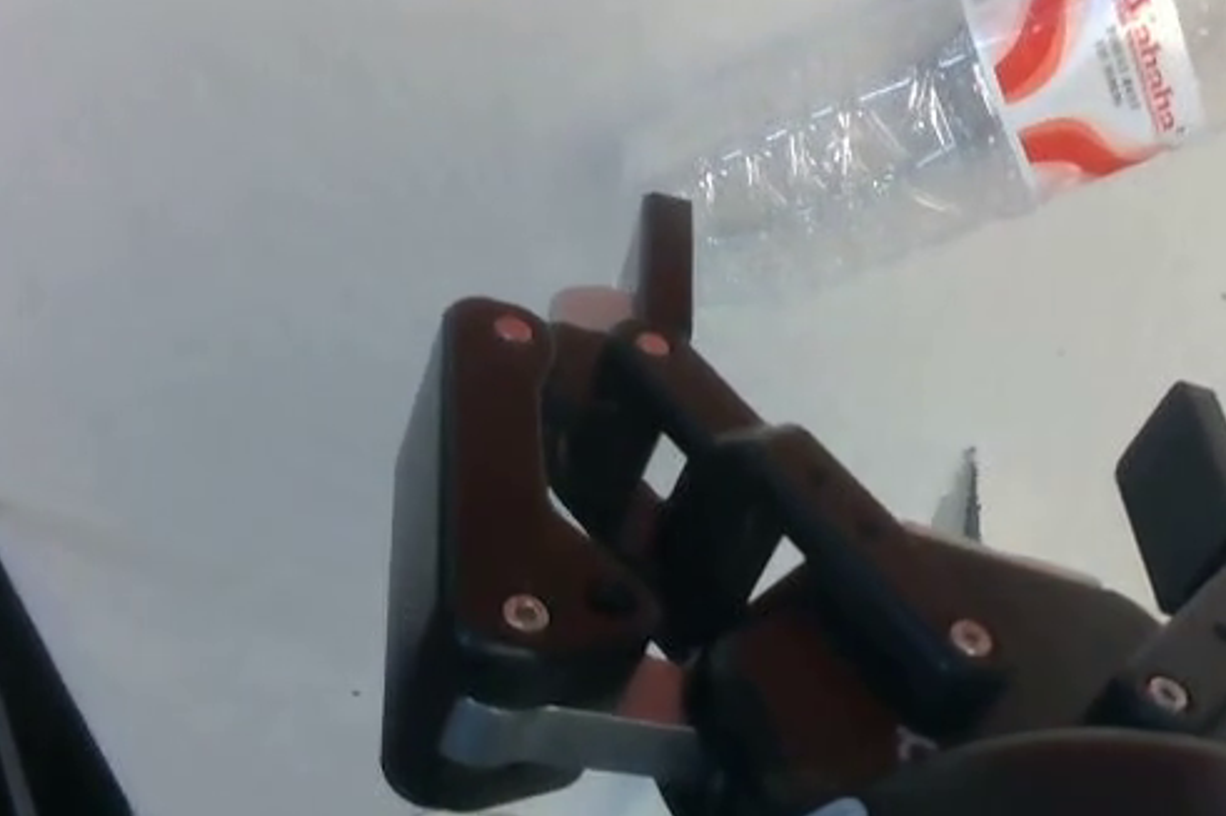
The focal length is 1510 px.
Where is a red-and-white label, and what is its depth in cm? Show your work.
Position in the image: (1084, 48)
Edges: (989, 95), (1185, 37)
Apparent size = √((1185 − 989)² + (95 − 37)²) = 204 px
Actual size ≈ 4.9 cm
Distance from the camera = focal length × actual size / apparent size = 1510 × 4.9 / 204 = 36.3 cm
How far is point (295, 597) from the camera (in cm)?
61.4
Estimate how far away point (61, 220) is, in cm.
48.8
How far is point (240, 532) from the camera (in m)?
0.587
